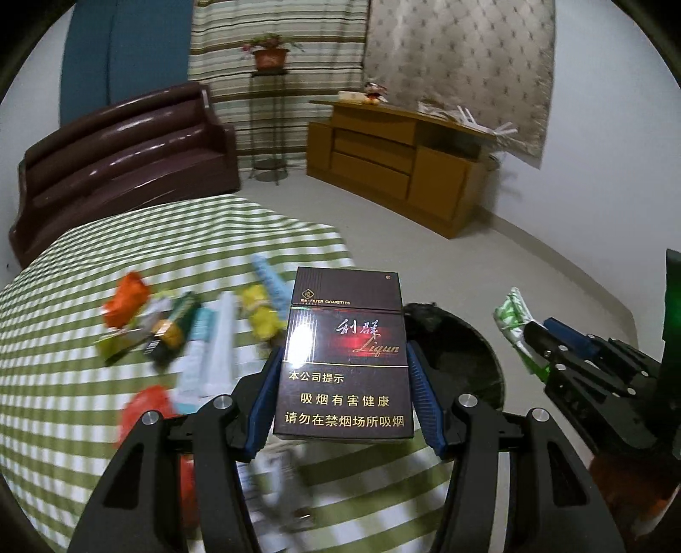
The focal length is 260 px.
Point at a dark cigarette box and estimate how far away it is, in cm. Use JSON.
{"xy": [344, 383], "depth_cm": 9.9}
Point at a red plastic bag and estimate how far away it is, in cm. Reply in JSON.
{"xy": [152, 398], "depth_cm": 11.3}
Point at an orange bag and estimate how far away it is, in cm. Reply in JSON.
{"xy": [131, 294], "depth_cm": 17.4}
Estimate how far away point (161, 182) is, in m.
1.297
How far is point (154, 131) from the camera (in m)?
1.394
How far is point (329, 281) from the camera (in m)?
0.131
